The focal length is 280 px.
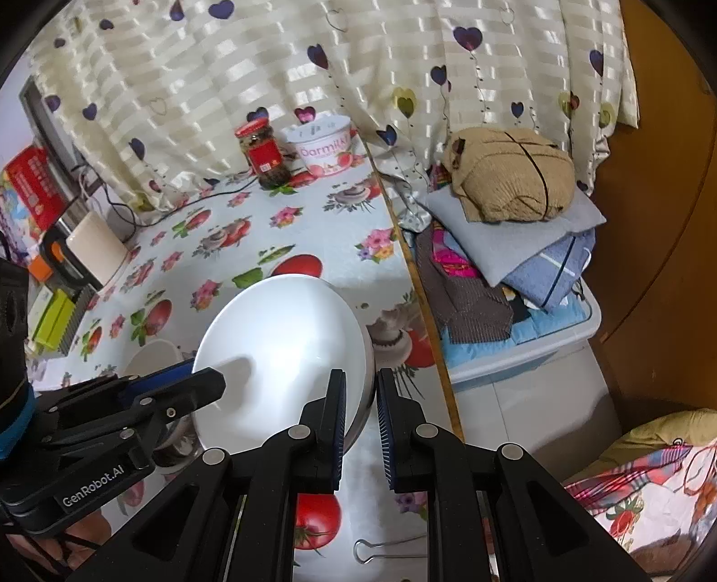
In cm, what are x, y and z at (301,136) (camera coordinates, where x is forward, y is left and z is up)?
(42.2, 9.7, 26.8)

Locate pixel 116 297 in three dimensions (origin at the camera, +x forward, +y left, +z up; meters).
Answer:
(0.435, 0.525, -0.006)

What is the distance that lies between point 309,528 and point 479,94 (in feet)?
2.618

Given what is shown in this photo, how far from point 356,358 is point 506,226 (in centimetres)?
48.7

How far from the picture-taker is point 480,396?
31.39 inches

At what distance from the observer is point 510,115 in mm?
526

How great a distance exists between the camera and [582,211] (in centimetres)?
49.2

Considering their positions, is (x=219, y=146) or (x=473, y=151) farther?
(x=219, y=146)

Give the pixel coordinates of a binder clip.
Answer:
(380, 549)

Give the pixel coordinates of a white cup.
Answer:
[97, 251]

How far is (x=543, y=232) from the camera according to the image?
0.464 meters

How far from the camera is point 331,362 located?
6.23 inches

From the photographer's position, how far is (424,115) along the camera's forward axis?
50.0cm

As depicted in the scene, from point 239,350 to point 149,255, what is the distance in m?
0.528

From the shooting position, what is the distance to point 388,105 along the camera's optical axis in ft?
1.668

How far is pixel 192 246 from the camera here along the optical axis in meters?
0.443

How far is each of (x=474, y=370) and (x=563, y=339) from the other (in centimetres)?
23.8

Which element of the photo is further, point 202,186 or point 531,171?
point 202,186

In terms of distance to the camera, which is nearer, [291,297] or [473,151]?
[291,297]
